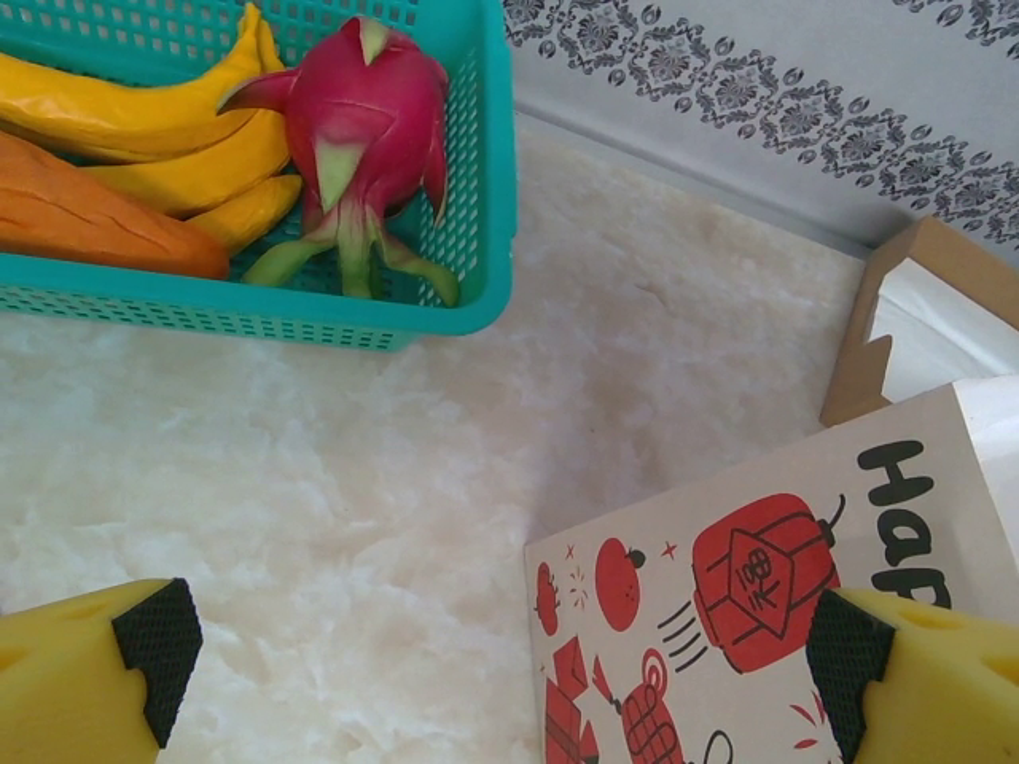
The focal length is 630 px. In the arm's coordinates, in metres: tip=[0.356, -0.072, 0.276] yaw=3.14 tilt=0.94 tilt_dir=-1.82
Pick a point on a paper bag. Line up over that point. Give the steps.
Paper bag: at (674, 604)
Going straight down, the gripper lands at: (337, 660)
Gap right in the image ≈ 0.104 m
Gap up in the image ≈ 0.017 m
Image right, in the arm's axes = (cos(yaw), sin(yaw)) = (cos(3.14), sin(3.14)) = (-1.000, 0.002)
Image up, in the arm's axes = (-sin(yaw), cos(yaw)) = (-0.002, -1.000)
Move = gap right × image right + gap up × image up = 0.104 × (-1.000, 0.002) + 0.017 × (-0.002, -1.000) = (-0.104, -0.017) m
Goal = tip + move = (0.356, -0.072) + (-0.104, -0.017) = (0.252, -0.089) m
Distance to move = √((-0.104)² + (-0.017)²) = 0.105 m
Lined up to begin with (within 0.02 m)? 0.105 ≥ 0.02, so no
